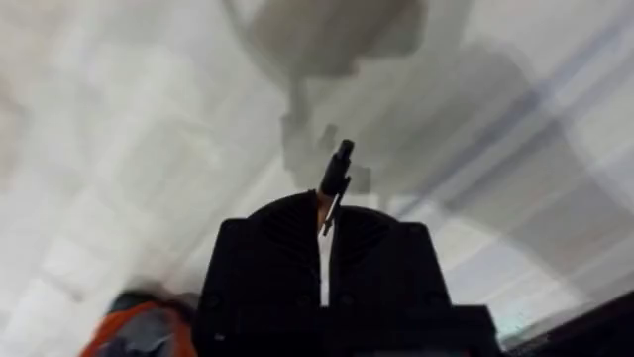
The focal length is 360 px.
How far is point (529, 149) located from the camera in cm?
21.2

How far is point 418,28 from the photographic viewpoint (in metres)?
0.185

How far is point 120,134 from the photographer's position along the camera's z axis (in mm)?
237

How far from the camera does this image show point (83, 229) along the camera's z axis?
11.26 inches

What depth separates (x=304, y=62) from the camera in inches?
7.86

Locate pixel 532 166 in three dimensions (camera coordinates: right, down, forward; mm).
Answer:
(126, -4, 216)

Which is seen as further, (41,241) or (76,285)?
(76,285)

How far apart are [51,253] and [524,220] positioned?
368 mm

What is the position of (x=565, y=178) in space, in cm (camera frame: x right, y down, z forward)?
(14.7, 0.3, 21.8)

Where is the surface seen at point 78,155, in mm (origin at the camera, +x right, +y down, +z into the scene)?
(-167, -12, 249)

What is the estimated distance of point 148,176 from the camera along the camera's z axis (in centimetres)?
25.2

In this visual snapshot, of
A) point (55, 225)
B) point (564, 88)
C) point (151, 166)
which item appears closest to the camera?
point (564, 88)

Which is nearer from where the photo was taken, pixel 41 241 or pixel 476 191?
pixel 476 191

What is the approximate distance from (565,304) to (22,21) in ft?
1.313

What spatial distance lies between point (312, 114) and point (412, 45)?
0.220ft

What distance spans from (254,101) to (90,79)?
0.101 m

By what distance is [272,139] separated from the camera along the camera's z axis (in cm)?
22.6

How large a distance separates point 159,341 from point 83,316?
0.119 metres

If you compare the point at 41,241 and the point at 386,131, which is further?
the point at 41,241

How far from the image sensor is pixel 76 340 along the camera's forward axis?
0.366 meters

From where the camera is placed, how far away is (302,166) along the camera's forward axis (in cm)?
23.4

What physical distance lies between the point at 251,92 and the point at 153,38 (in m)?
0.061

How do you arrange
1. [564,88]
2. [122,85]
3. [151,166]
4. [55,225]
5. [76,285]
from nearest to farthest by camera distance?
1. [564,88]
2. [122,85]
3. [151,166]
4. [55,225]
5. [76,285]
